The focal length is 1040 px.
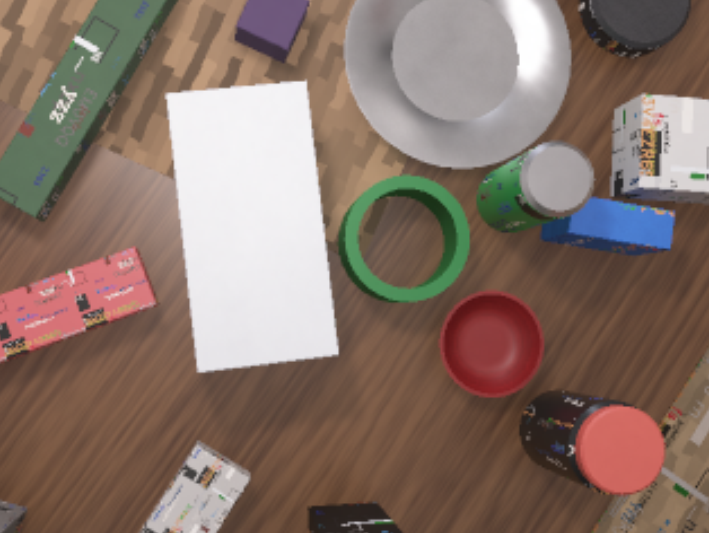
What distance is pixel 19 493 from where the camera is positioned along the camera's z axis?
79.0 cm

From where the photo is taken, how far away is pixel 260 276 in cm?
73.6

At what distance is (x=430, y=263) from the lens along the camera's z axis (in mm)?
839

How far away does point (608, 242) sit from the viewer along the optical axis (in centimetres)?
80.1

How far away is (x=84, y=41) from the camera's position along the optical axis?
776 mm

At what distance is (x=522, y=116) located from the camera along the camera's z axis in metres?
0.84

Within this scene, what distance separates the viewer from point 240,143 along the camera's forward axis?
2.425 ft

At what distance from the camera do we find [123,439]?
802mm

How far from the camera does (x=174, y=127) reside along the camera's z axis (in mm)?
734
